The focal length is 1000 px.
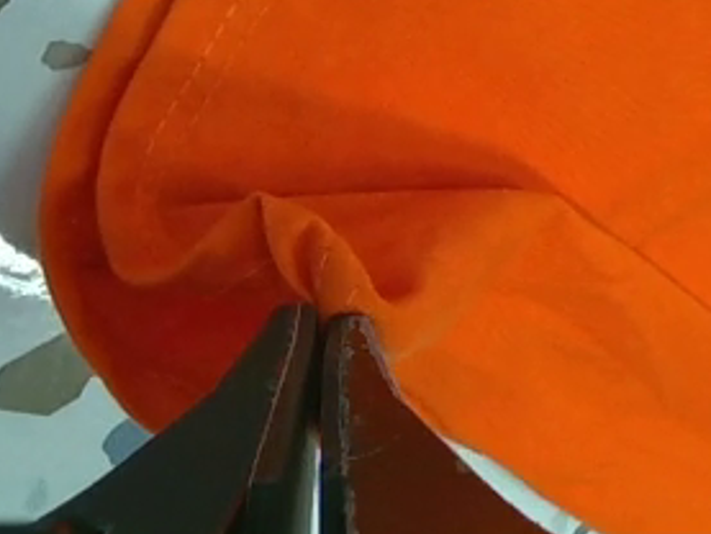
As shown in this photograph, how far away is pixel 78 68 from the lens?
0.164 meters

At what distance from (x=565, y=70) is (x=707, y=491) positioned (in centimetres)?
16.6

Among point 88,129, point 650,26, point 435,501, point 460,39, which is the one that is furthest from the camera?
point 650,26

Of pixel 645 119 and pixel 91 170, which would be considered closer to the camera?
pixel 91 170

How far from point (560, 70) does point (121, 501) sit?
0.550ft

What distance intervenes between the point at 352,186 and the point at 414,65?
27 mm

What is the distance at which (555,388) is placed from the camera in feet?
0.848

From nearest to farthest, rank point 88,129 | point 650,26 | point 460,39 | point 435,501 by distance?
point 435,501, point 88,129, point 460,39, point 650,26

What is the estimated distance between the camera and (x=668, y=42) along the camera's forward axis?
23.7cm

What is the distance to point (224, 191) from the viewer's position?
0.615 ft

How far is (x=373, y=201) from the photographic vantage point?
0.202 m

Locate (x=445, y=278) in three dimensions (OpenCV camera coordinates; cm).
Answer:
(1.8, 0.2, 20.5)

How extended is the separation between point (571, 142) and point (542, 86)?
1.8cm

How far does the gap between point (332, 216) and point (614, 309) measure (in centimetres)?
9.3

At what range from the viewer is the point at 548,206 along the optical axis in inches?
9.00

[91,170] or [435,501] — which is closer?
[435,501]

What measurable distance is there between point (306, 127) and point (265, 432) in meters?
0.104

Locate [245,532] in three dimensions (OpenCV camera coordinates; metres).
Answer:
(-0.008, 0.019, 0.074)

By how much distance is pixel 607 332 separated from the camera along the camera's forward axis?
0.258m

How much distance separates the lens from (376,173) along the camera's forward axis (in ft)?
0.674

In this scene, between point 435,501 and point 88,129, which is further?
point 88,129

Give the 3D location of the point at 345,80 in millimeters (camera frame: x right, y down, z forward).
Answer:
(-2, -36, 192)

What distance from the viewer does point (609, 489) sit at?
0.295 meters
